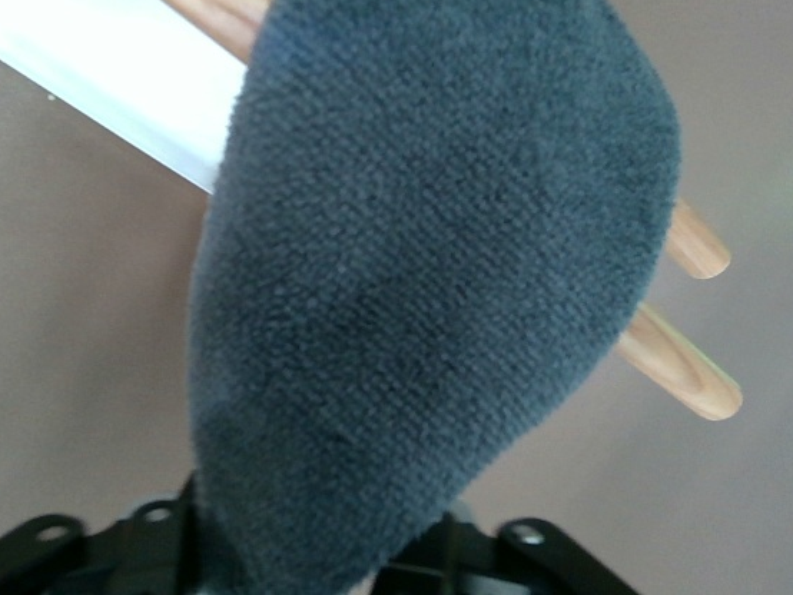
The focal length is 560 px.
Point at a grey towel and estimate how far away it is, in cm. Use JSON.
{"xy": [443, 200], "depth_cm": 9.4}
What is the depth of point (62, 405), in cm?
21.3
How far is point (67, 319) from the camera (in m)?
0.205
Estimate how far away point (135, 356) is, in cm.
21.7
